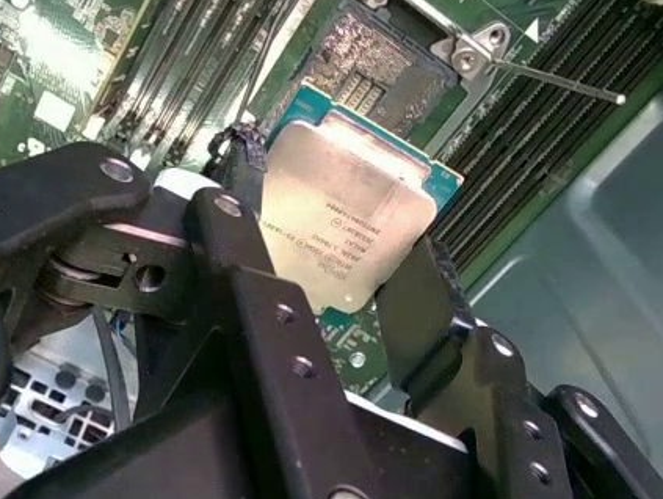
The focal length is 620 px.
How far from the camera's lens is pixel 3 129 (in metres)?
0.238

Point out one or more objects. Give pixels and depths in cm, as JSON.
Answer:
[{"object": "open socket", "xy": [389, 54], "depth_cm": 22.9}, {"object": "cpu", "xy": [350, 204], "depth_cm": 15.1}]

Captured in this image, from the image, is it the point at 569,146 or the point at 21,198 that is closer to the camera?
the point at 21,198

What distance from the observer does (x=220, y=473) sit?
68 millimetres

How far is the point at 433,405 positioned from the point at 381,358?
6.99 inches

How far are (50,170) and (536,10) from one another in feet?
0.616

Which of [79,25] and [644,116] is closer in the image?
[79,25]

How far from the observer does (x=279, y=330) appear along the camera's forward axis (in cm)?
8.5

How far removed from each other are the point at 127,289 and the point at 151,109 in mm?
145

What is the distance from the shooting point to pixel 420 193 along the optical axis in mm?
151

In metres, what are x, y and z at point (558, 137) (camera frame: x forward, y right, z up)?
(0.247, 0.087, 0.043)

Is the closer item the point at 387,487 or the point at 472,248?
the point at 387,487

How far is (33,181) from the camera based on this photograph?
0.301ft

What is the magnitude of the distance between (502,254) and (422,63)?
91mm

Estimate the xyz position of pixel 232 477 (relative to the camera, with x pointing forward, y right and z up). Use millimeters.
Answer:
(69, -11, -26)

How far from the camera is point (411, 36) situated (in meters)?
0.226

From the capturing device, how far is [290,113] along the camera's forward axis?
14.3 cm

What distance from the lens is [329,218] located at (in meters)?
0.152
